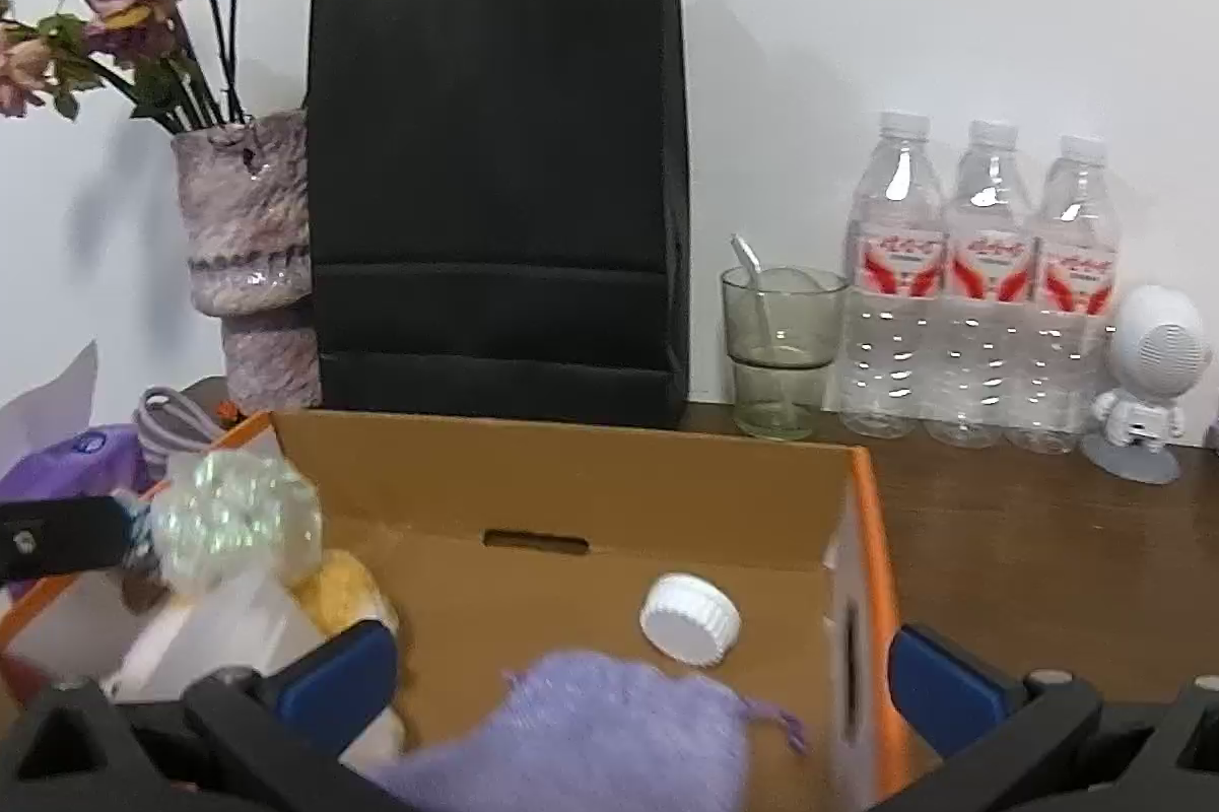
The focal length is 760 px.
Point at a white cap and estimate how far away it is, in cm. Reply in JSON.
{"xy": [689, 616], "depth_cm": 30.1}
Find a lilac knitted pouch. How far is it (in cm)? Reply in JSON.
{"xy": [678, 749], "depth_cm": 23.2}
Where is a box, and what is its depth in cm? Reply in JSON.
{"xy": [509, 543], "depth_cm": 40.6}
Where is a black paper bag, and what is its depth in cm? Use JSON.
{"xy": [497, 136], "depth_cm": 42.9}
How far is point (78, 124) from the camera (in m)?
0.60
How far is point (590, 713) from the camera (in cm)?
25.1
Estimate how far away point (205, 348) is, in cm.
68.6
